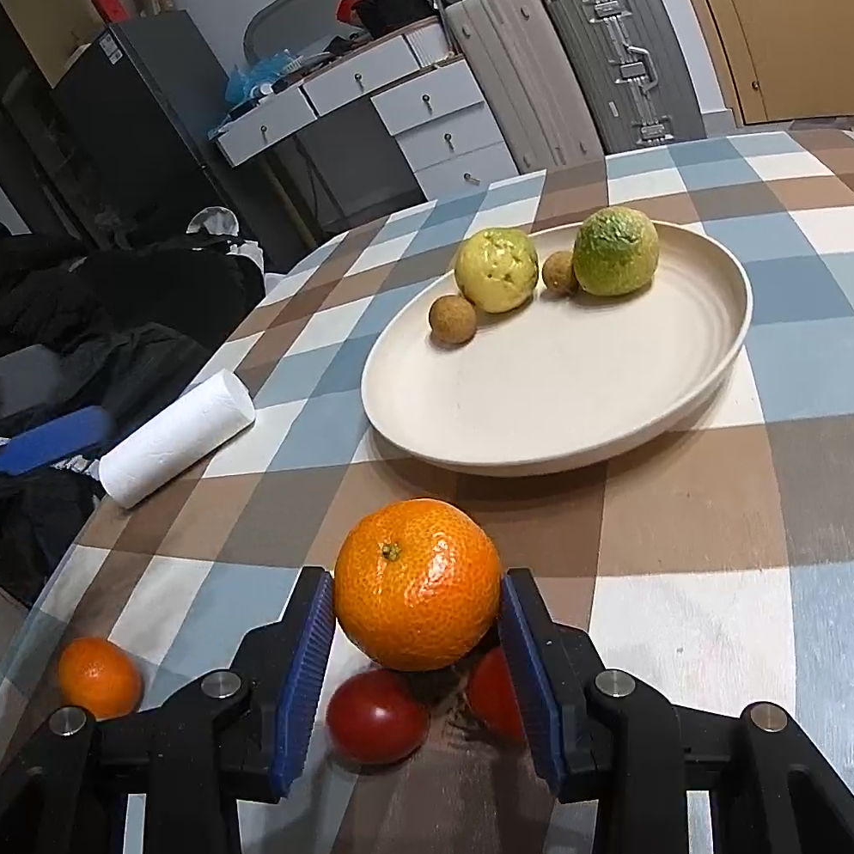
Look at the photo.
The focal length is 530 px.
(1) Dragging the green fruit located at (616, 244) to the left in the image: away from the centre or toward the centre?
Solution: toward the centre
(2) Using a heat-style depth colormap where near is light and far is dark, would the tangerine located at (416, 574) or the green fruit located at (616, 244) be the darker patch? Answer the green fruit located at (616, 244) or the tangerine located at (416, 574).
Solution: the green fruit
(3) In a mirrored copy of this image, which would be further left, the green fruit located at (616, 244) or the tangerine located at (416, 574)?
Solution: the green fruit
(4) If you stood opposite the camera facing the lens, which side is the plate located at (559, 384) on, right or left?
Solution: left
